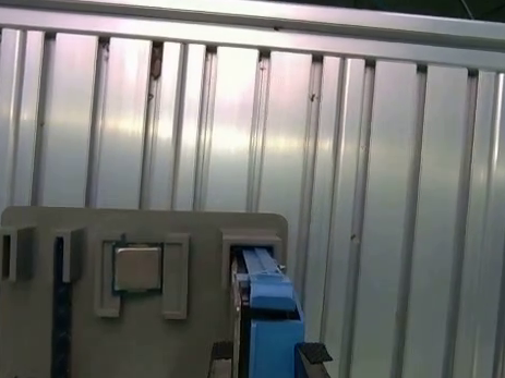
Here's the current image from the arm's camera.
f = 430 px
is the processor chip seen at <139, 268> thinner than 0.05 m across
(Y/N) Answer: Y
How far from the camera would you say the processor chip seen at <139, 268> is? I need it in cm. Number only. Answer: 30.3
